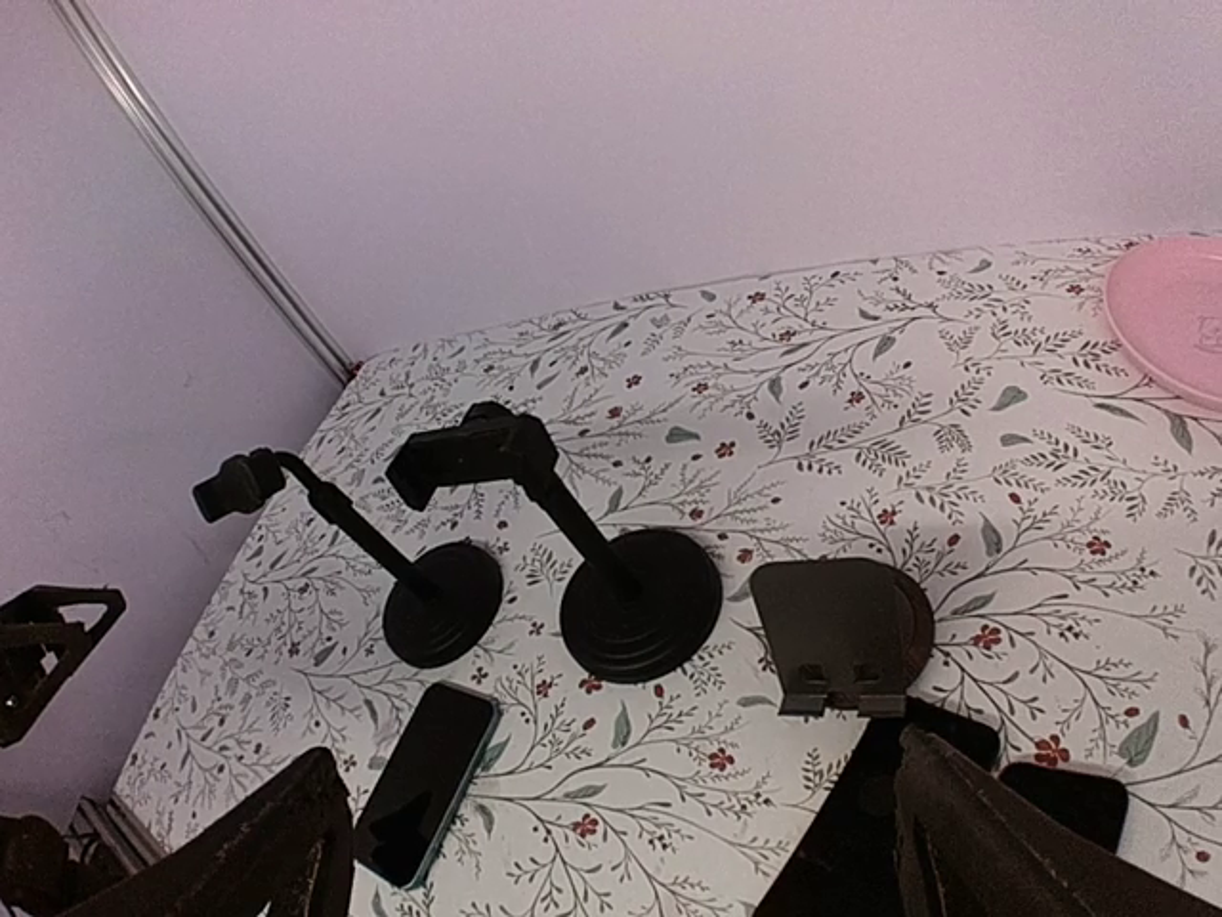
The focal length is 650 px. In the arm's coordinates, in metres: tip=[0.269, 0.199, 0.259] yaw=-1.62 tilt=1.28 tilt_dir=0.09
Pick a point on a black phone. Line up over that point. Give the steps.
Black phone: pixel (405, 820)
Going straight down, the gripper lands at: (835, 902)
Error right in the image ≈ -0.266 m
Error up in the image ≈ 0.072 m
Image right, in the arm's axes = (cos(yaw), sin(yaw)) = (cos(-1.62), sin(-1.62)) = (-0.049, -0.999)
Image up, in the arm's axes = (-sin(yaw), cos(yaw)) = (0.999, -0.049)
Move = error right × image right + error up × image up = -0.266 × (-0.049, -0.999) + 0.072 × (0.999, -0.049) = (0.085, 0.262) m
New position = tip + move = (0.269, 0.199) + (0.085, 0.262) = (0.354, 0.461) m
Length of the move = √(0.085² + 0.262²) = 0.275 m
Lined up before moving (within 0.02 m)? 0.275 ≥ 0.02, so no
